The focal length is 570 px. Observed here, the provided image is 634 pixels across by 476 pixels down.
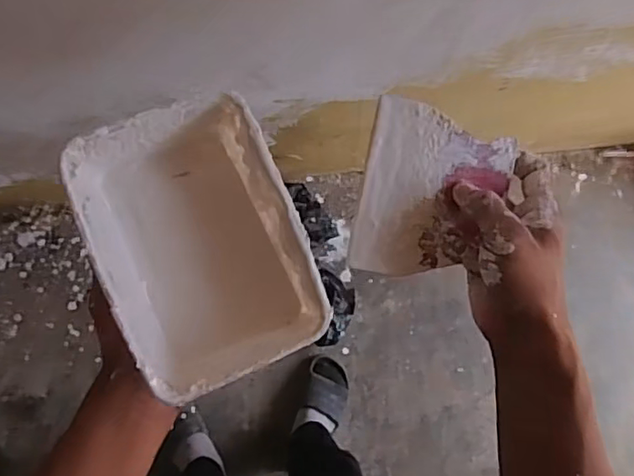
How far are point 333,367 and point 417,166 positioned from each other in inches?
36.87

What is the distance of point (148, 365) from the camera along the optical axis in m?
0.344

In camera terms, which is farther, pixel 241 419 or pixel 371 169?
pixel 241 419

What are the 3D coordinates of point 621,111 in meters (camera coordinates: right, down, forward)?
(0.649, -0.269, 1.203)

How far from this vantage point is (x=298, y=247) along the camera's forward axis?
370mm

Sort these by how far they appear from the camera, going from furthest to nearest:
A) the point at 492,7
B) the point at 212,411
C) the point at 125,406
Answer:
1. the point at 212,411
2. the point at 492,7
3. the point at 125,406

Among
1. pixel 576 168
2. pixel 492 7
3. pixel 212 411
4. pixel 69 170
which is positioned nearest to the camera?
pixel 69 170

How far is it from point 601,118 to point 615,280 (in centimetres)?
39.8

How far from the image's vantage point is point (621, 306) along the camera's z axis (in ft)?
4.449

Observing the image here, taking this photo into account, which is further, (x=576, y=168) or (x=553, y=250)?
(x=576, y=168)

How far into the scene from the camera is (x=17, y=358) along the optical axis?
4.092 ft

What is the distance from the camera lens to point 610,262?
136.4 cm

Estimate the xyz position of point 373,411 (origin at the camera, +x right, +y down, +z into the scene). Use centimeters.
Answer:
(13.1, 40.0, 130.5)

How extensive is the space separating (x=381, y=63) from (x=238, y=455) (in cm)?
91.9

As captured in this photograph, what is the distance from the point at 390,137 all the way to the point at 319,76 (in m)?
0.397

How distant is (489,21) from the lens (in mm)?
689

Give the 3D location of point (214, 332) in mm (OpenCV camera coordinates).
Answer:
(-76, 70, 418)

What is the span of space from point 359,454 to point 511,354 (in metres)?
0.999

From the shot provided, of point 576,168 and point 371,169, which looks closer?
point 371,169

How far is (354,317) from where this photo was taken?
4.311ft

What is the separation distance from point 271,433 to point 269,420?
0.031 meters

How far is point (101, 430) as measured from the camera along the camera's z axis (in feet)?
1.198

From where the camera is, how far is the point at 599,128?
1271 mm
